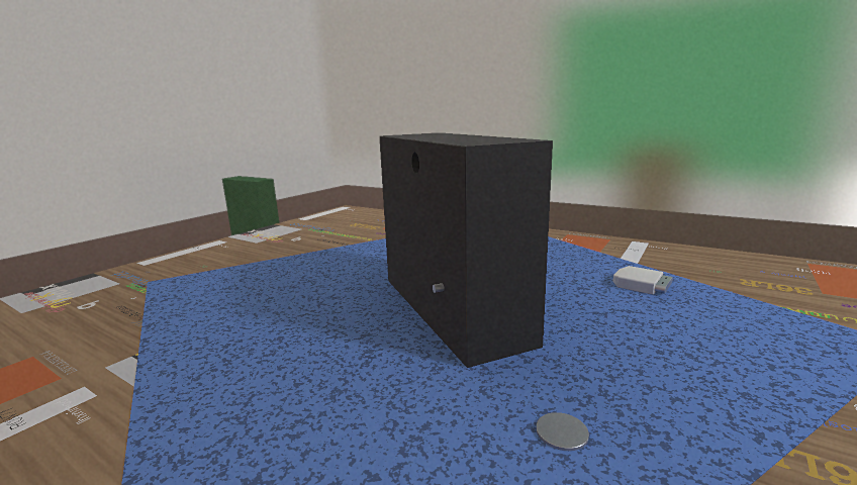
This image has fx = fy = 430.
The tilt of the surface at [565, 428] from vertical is 90 degrees.
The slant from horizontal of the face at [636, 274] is 1 degree.
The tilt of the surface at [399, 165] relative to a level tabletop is 90 degrees.
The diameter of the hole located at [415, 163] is 1.5 cm.
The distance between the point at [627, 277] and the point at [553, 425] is 20.8 cm.
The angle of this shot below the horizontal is 17 degrees.
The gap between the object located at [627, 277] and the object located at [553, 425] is 19.2 cm.
